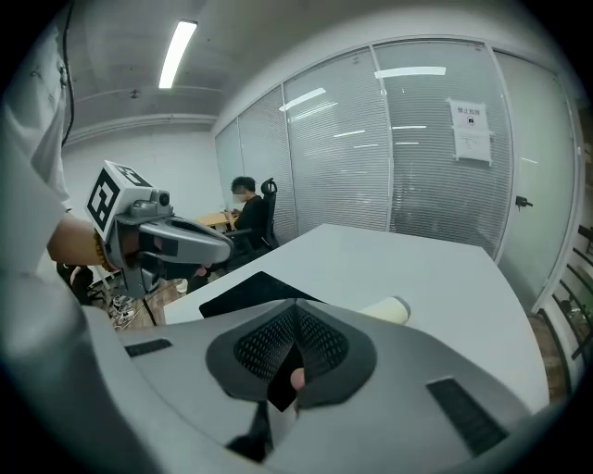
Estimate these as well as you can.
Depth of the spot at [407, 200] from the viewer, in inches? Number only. 38.5
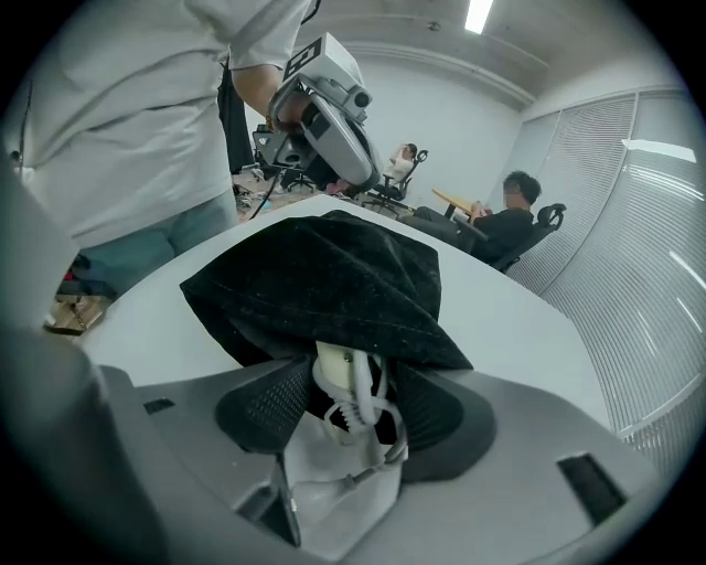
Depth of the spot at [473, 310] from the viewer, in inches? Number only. 9.6
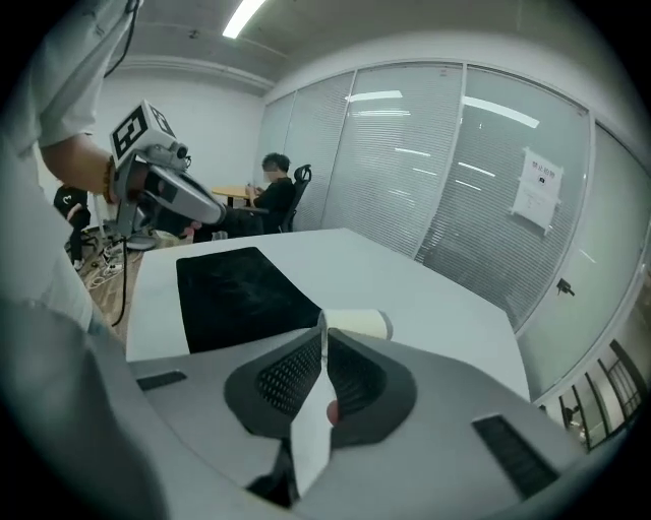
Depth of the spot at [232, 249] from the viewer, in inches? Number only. 17.6
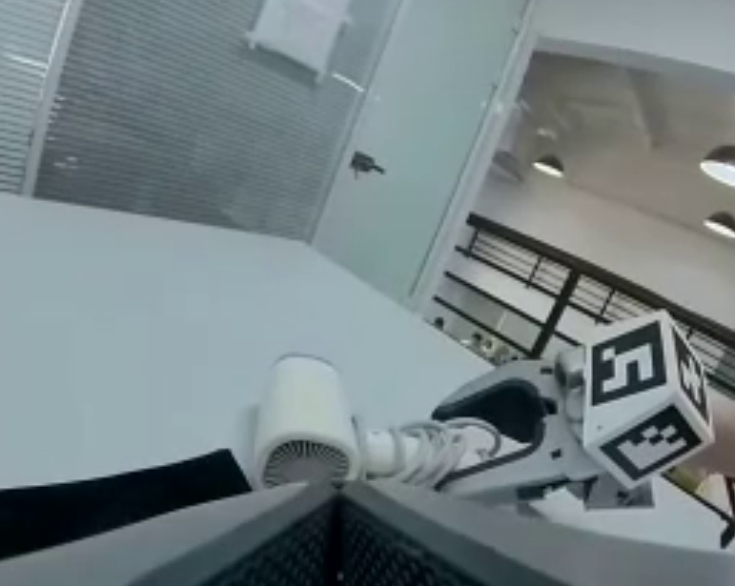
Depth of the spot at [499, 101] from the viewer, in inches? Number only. 86.7
